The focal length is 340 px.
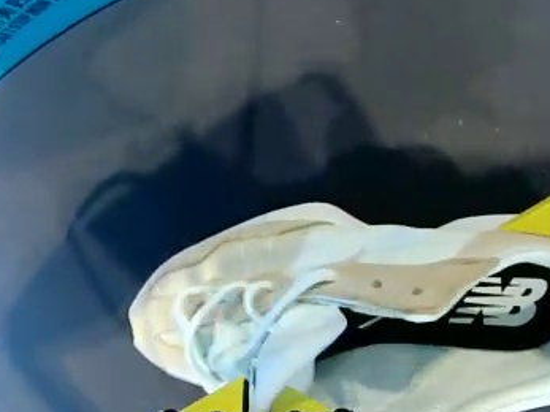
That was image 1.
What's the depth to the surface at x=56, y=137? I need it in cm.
27.9 centimetres
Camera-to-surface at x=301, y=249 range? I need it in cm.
15.7 centimetres
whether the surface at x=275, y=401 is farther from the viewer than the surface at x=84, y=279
no
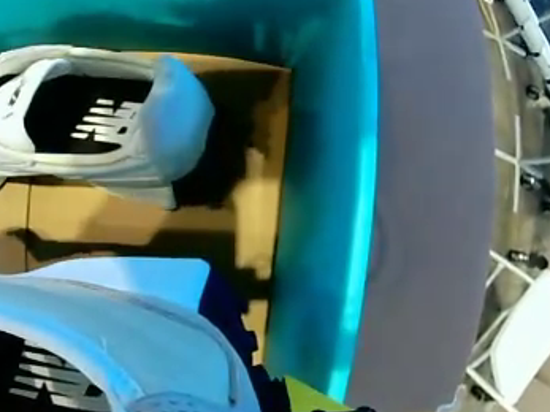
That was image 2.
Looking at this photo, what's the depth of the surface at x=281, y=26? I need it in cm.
20.6 centimetres
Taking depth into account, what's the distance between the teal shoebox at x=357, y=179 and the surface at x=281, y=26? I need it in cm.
13.7 centimetres
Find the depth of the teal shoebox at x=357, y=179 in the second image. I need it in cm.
13.3 centimetres
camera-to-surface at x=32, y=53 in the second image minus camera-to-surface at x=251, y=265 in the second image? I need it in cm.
-12.1 centimetres
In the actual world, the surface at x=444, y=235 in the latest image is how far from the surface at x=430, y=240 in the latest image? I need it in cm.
1.9 centimetres
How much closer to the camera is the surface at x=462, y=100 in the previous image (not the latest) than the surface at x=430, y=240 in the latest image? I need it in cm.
10.9 centimetres
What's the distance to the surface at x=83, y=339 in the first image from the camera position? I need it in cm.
27.6 centimetres
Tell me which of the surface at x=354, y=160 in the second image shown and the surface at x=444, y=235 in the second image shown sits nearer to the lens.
the surface at x=354, y=160 in the second image shown
